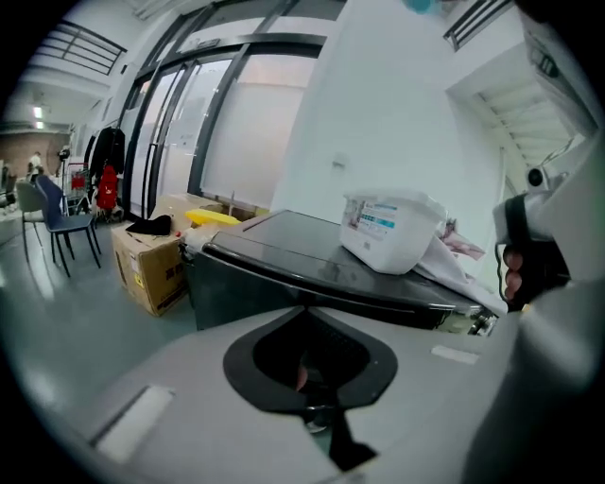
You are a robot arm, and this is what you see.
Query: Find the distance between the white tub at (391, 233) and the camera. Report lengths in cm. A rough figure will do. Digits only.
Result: 13
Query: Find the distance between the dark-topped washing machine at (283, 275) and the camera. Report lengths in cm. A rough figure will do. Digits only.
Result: 11
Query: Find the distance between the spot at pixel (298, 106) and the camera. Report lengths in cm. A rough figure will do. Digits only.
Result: 102
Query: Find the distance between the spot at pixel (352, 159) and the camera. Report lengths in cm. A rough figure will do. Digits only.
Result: 87
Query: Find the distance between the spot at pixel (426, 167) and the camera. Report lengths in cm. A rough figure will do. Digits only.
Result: 83
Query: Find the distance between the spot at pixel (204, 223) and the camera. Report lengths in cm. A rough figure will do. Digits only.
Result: 70
